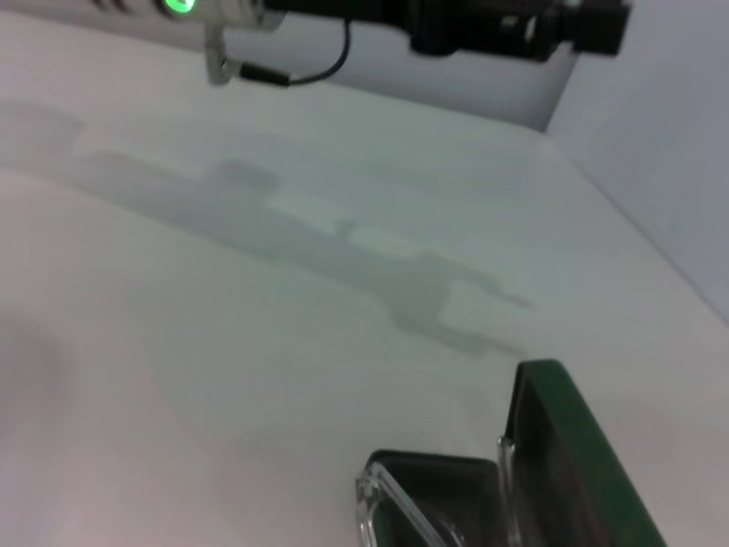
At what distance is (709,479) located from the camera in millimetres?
357

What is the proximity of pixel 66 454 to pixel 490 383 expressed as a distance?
20.8 cm

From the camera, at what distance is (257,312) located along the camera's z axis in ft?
1.176

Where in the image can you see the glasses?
[382, 507]

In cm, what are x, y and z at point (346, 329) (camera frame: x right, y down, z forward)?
(-1.3, 2.9, 36.9)

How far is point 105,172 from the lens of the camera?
0.419m

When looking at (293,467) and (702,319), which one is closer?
(293,467)

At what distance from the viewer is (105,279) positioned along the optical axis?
0.344 meters

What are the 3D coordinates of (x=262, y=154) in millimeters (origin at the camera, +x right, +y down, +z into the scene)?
(-79, -88, 503)

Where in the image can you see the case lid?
[574, 445]

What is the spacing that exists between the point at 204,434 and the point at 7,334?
0.317 ft

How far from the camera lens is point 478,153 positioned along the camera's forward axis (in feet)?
2.092

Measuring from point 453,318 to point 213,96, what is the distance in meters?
0.283

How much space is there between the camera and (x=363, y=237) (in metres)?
0.453

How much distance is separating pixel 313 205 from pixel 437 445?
0.204 metres

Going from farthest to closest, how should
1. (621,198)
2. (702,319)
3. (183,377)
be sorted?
(621,198), (702,319), (183,377)

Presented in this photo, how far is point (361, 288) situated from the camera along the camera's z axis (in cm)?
40.4

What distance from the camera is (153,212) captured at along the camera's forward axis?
40.2cm

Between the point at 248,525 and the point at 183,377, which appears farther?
the point at 183,377
